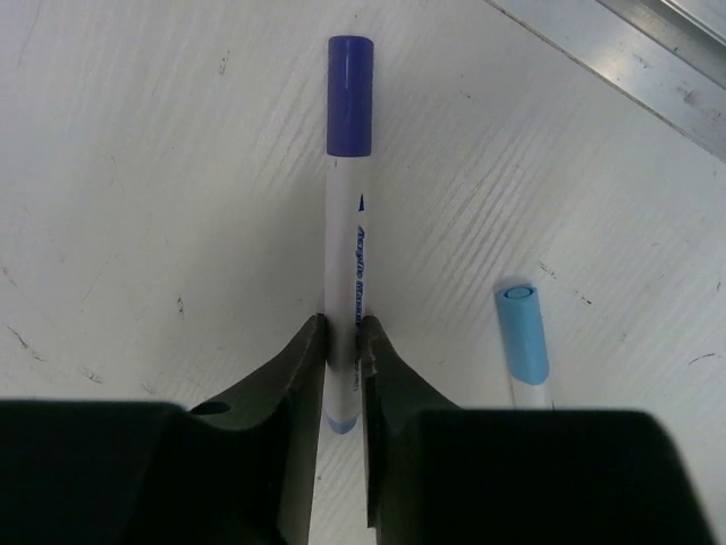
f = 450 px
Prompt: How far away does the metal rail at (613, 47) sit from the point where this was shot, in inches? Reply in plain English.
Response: The metal rail at (613, 47) appears at a camera distance of 5 in.

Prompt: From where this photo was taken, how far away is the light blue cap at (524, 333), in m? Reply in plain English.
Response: In this image, the depth of the light blue cap at (524, 333) is roughly 0.14 m.

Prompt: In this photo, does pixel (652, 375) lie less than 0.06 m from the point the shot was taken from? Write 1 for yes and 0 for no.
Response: 0

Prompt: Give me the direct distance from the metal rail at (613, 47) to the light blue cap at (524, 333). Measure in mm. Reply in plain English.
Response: The direct distance between the metal rail at (613, 47) and the light blue cap at (524, 333) works out to 86 mm.

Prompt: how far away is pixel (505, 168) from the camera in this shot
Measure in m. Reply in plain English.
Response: Looking through the camera, pixel (505, 168) is about 0.13 m away.

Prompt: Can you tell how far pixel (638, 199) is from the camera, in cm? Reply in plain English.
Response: The distance between the lens and pixel (638, 199) is 13 cm.

